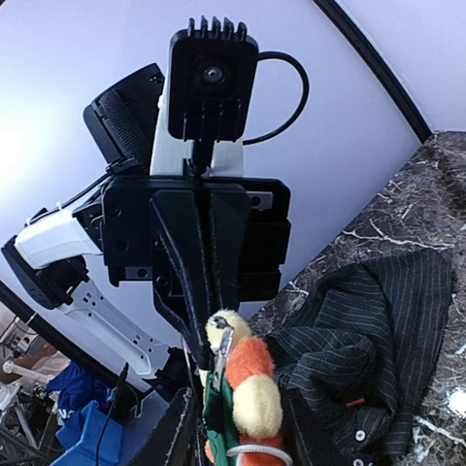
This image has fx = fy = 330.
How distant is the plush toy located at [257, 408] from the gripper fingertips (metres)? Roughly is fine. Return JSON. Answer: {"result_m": 0.02}
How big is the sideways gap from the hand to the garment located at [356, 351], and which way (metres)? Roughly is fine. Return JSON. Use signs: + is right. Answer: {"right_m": 0.12}
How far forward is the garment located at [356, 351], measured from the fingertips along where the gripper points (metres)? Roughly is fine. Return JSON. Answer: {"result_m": 0.16}
